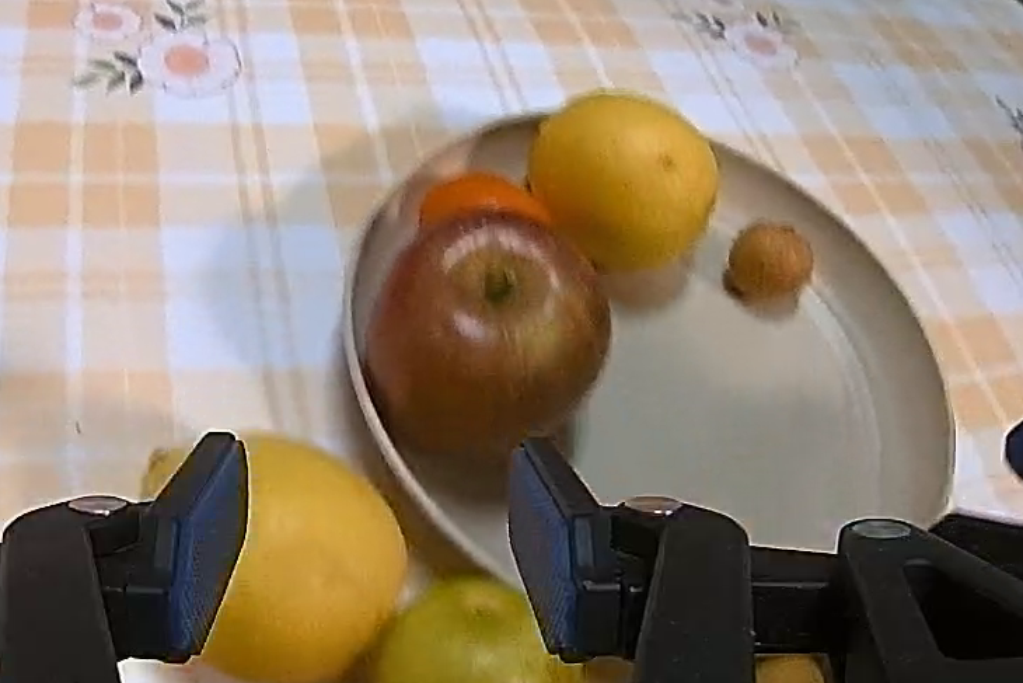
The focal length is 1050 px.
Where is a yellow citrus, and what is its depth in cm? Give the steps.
Pixel: (624, 183)
Edges: (560, 111), (693, 244)
Span in the image = sqrt((693 - 560)^2 + (244 - 111)^2) = 188 px
True span: about 5.9 cm
Depth = focal length * true span / span in the image = 1050 * 5.9 / 188 = 33.0 cm
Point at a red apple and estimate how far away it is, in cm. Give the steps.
Pixel: (488, 337)
Edges: (371, 383), (596, 278)
Span in the image = sqrt((596 - 371)^2 + (383 - 278)^2) = 248 px
True span: about 6.3 cm
Depth = focal length * true span / span in the image = 1050 * 6.3 / 248 = 26.7 cm
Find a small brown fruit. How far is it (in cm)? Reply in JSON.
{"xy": [771, 262], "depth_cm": 33.4}
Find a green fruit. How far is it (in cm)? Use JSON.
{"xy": [467, 666], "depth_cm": 20.4}
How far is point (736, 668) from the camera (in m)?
0.071
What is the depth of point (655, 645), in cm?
7.7
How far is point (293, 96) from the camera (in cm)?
38.7
